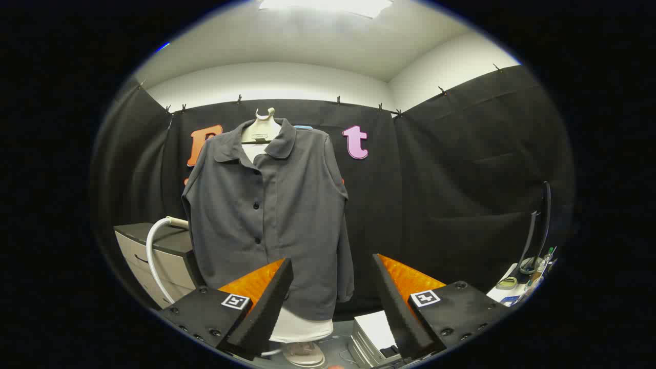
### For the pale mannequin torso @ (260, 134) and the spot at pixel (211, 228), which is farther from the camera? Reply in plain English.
Ranking the pale mannequin torso @ (260, 134) and the spot at pixel (211, 228) by depth, the farther comes out as the pale mannequin torso @ (260, 134).

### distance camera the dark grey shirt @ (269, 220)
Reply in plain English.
In this image, the depth of the dark grey shirt @ (269, 220) is roughly 38.0 centimetres.

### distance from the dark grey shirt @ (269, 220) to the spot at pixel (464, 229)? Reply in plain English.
The real-world distance between the dark grey shirt @ (269, 220) and the spot at pixel (464, 229) is approximately 106.3 centimetres.

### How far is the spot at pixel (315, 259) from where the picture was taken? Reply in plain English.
Seen from the camera, the spot at pixel (315, 259) lies at a depth of 38.1 centimetres.

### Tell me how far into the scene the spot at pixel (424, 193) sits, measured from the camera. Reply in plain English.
The spot at pixel (424, 193) appears at a camera distance of 103.0 centimetres.

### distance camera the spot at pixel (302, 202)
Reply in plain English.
The camera sees the spot at pixel (302, 202) at a depth of 41.1 centimetres.

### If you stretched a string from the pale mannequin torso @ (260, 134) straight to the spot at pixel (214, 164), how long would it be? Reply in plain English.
The distance of the pale mannequin torso @ (260, 134) from the spot at pixel (214, 164) is about 16.5 centimetres.

